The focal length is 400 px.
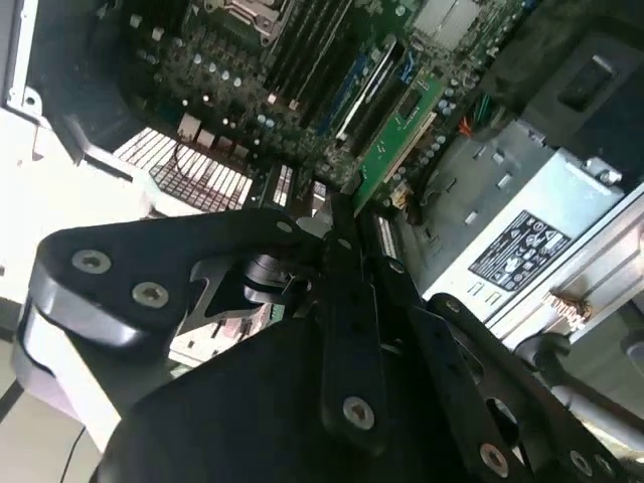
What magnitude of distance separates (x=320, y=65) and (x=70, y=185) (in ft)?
1.086

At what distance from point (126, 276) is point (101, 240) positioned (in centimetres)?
1.1

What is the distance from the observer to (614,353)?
1.779 m

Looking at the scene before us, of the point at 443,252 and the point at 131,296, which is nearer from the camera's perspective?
the point at 131,296

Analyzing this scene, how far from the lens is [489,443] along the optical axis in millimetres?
71

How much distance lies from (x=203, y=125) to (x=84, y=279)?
0.353m

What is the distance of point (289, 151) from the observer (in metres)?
0.425

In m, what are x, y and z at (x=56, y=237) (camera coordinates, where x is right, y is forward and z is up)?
(-0.050, 0.075, 0.000)

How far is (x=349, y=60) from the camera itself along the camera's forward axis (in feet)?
1.227

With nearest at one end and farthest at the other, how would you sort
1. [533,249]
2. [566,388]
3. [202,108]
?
1. [533,249]
2. [202,108]
3. [566,388]

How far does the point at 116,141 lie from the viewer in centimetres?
32.7

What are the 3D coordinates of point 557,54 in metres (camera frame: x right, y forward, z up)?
(0.165, 0.274, 0.128)

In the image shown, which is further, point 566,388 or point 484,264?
point 566,388

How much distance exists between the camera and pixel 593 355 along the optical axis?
70.63 inches

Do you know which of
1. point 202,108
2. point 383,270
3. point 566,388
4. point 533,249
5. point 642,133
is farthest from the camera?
point 566,388

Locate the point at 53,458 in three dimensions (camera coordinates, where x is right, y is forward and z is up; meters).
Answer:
(-1.083, 1.600, -0.893)

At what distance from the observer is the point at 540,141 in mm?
285

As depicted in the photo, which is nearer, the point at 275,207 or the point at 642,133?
the point at 642,133

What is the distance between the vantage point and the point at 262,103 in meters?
0.398

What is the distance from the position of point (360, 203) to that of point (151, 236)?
9.1cm

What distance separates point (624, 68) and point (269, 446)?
29.7cm

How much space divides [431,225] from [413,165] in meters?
0.082

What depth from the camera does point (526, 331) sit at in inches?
22.79
